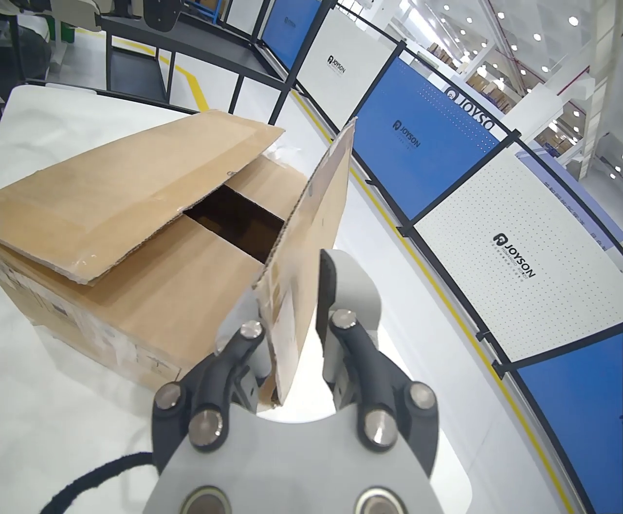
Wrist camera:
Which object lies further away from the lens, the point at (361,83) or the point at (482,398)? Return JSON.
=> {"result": "point at (361,83)"}
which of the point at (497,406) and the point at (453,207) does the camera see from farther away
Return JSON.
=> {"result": "point at (453,207)"}
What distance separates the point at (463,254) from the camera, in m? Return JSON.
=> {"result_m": 2.09}
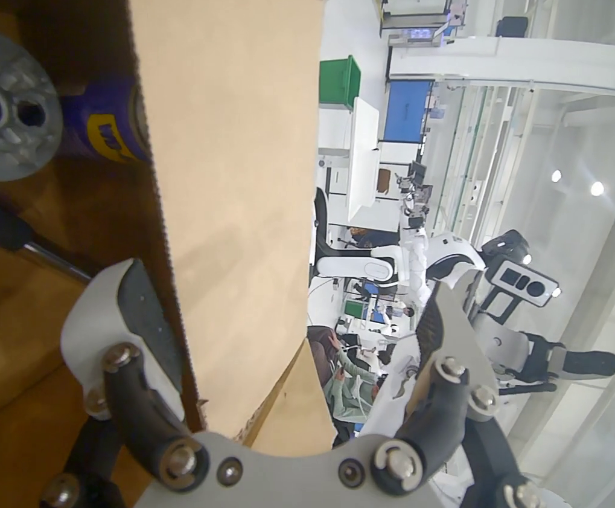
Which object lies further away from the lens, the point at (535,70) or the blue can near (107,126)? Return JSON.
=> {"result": "point at (535,70)"}
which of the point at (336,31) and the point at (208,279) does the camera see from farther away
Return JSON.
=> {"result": "point at (336,31)"}
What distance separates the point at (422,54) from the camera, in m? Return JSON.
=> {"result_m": 4.77}
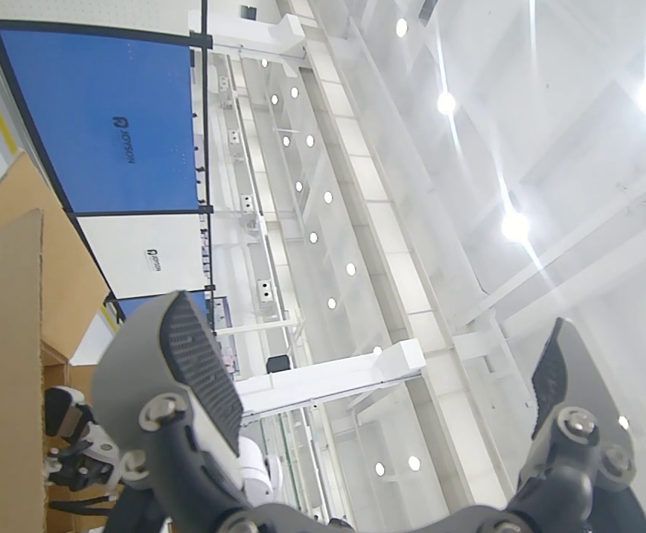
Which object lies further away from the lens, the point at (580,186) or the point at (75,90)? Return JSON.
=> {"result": "point at (580,186)"}
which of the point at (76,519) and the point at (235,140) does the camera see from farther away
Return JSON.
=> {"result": "point at (235,140)"}
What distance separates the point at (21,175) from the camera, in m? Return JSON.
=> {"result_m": 0.36}
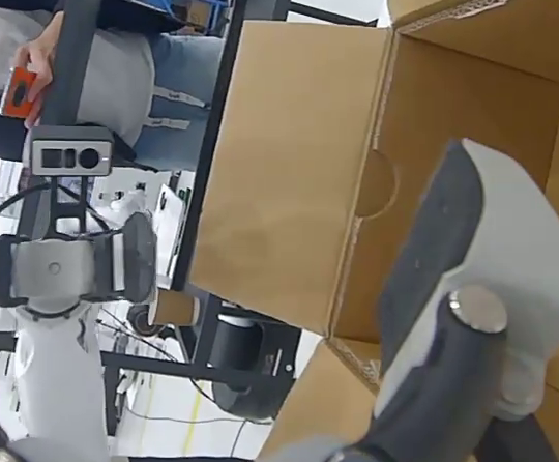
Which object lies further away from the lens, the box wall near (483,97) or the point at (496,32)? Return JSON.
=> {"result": "box wall near (483,97)"}
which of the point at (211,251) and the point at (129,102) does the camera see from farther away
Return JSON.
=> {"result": "point at (129,102)"}
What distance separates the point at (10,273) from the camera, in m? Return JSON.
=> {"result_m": 0.33}
